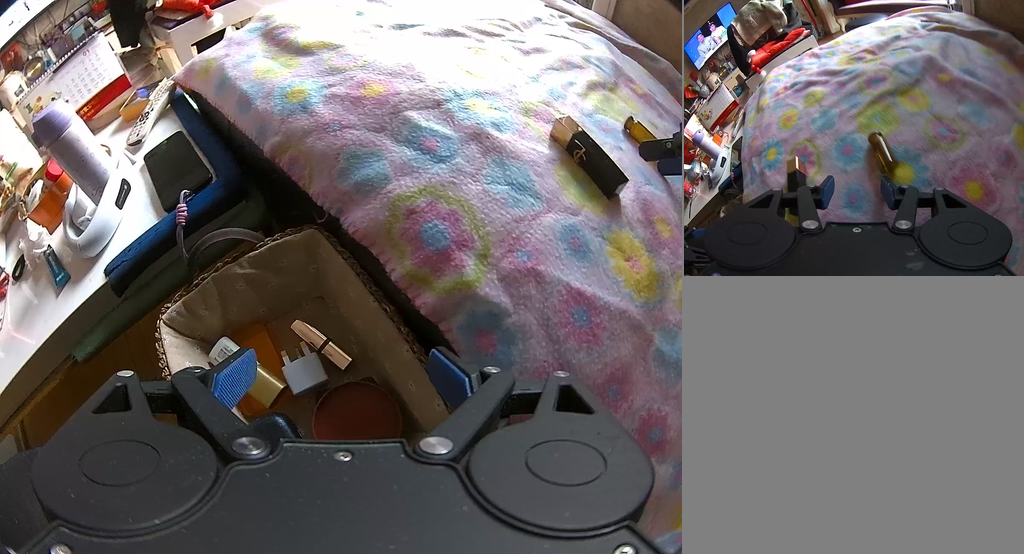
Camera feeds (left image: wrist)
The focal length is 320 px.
**Question:** the depth at the spot at pixel (x=607, y=326)?
**Answer:** 6.0 inches

**Question:** Please tell me the depth of the spot at pixel (x=313, y=341) as seen from the camera.
**Answer:** 12.1 inches

**Question:** How do the spot at pixel (x=223, y=500) and the spot at pixel (x=129, y=95) compare, which is closer to the camera?
**Answer:** the spot at pixel (x=223, y=500)

**Question:** Judging from the image, how far is the spot at pixel (x=165, y=104) from the spot at pixel (x=459, y=46)?
**Answer:** 19.4 inches

**Question:** The spot at pixel (x=165, y=104) or the spot at pixel (x=459, y=46): which one is nearer the camera?
**Answer:** the spot at pixel (x=459, y=46)

**Question:** Find out if the spot at pixel (x=161, y=95) is farther than 9 inches from the camera
Answer yes or no.
**Answer:** yes

